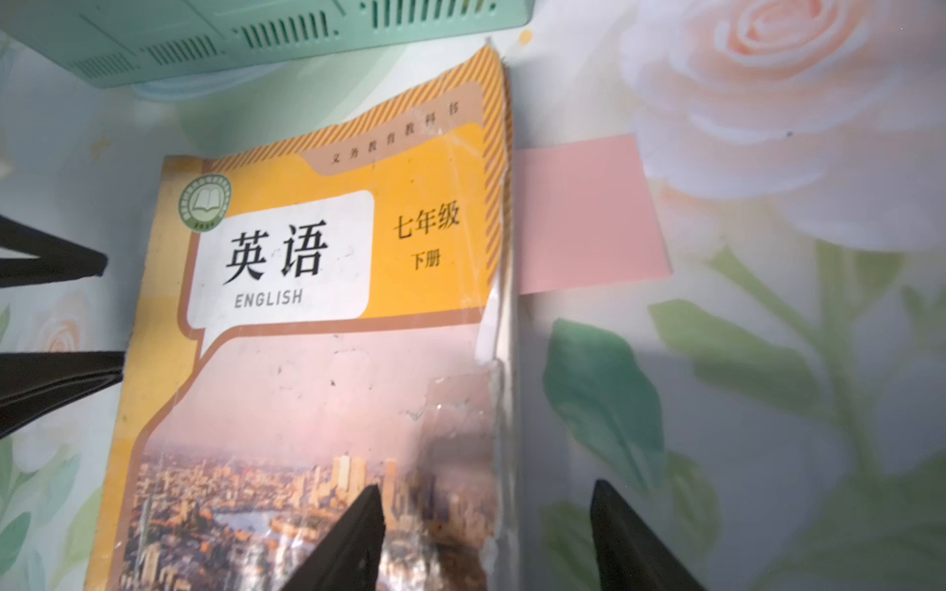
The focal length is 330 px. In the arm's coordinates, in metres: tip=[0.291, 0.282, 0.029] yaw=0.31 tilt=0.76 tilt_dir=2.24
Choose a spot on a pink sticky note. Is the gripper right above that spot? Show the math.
Pink sticky note: at (583, 215)
Going straight down, the gripper lands at: (485, 481)
Offset right in the image: about 0.035 m
Offset up in the image: about 0.083 m
Image right, in the arm's axes = (cos(yaw), sin(yaw)) = (cos(0.31), sin(0.31)) = (0.952, 0.305)
Image up, in the arm's axes = (-sin(yaw), cos(yaw)) = (-0.305, 0.952)
Move = offset right * image right + offset up * image up = 0.035 * (0.952, 0.305) + 0.083 * (-0.305, 0.952) = (0.008, 0.090) m
Target = tip + move = (0.291, 0.282) + (0.008, 0.090) = (0.299, 0.372) m
Length of the move = sqrt(0.008^2 + 0.090^2) = 0.090 m
Lined up (within 0.02 m)? 0.090 >= 0.02, so no
